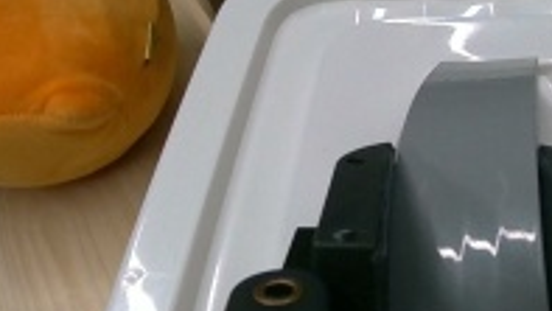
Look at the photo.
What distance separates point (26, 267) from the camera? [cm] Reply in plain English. From the viewpoint of this photo, point (26, 267) is 29.9 centimeters away.
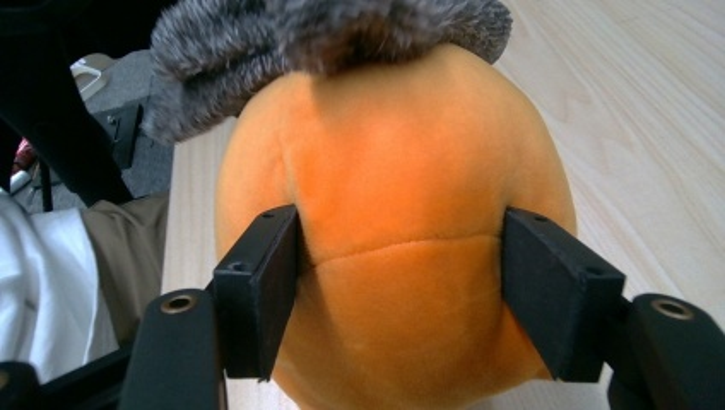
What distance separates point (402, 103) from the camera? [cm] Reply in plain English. From the viewpoint of this photo, point (402, 103) is 10.1 centimeters away.
